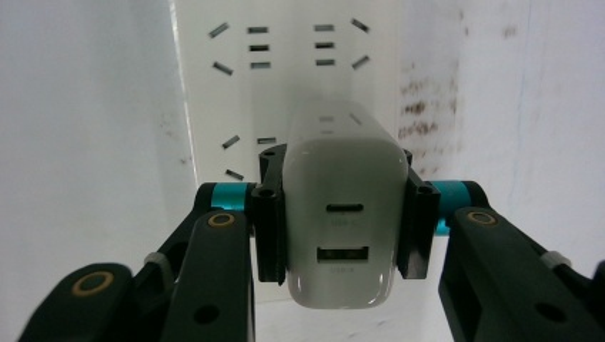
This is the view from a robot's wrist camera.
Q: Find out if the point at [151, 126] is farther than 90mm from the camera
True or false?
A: True
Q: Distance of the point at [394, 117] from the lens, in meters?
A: About 0.130m
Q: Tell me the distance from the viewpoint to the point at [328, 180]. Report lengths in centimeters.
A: About 7.6cm
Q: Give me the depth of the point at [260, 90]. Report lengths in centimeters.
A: About 12.1cm
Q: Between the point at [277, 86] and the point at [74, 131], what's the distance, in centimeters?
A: About 10.0cm
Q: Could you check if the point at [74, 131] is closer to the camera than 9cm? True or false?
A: False
